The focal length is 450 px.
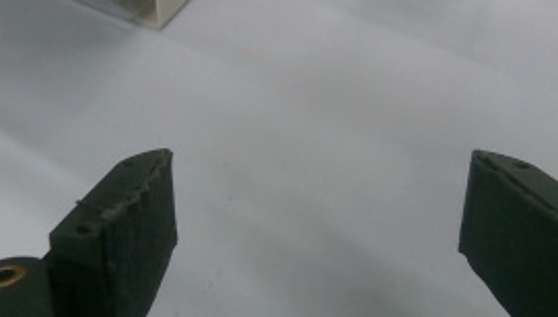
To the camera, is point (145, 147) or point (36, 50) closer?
point (145, 147)

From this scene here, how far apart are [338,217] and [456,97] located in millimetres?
67

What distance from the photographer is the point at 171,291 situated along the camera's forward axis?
0.129 metres

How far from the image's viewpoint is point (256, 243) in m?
0.137

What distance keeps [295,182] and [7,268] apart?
95mm

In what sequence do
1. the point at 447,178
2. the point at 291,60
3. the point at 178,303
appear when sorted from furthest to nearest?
the point at 291,60 > the point at 447,178 > the point at 178,303

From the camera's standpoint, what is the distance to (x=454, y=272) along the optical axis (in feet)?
0.436

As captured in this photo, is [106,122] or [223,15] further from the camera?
[223,15]

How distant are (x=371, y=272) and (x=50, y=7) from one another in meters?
0.168

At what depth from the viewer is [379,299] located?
129 millimetres

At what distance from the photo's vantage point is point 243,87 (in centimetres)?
16.7

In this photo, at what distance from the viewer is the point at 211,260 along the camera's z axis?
0.440 feet

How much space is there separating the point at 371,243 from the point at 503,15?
121 millimetres

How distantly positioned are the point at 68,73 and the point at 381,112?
11.9 cm

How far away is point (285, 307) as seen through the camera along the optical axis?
12.8 cm

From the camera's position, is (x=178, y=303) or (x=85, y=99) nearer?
(x=178, y=303)

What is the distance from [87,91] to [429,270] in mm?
133

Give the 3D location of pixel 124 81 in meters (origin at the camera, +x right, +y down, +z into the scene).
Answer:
(-0.058, -0.029, 0.168)

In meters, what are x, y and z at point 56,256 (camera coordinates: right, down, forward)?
(-0.032, 0.014, 0.064)

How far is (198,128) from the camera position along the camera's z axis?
15.8cm

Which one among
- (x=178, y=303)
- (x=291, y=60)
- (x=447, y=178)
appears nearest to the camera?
(x=178, y=303)

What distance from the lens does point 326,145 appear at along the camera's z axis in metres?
0.155

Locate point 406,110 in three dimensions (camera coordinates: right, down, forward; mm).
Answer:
(46, -18, 162)
